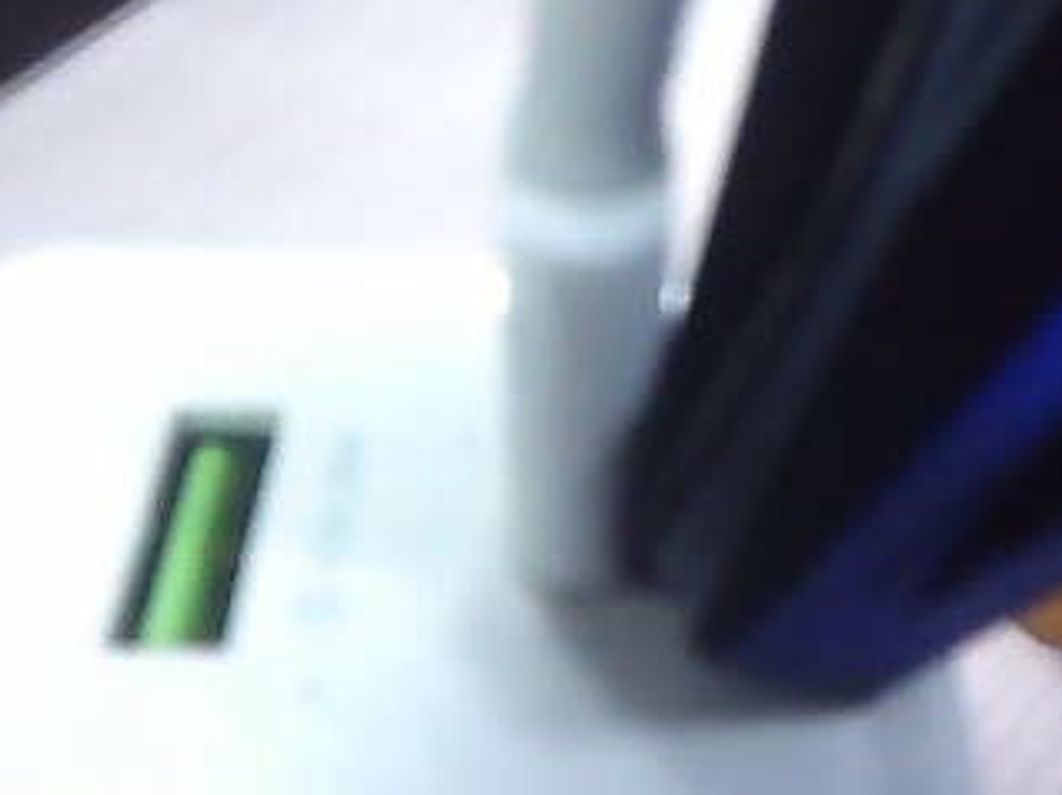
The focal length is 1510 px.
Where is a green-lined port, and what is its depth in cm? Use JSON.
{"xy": [182, 596], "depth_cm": 7.2}
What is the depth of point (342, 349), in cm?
8.0
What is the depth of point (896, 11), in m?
0.054
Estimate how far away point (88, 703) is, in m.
0.068
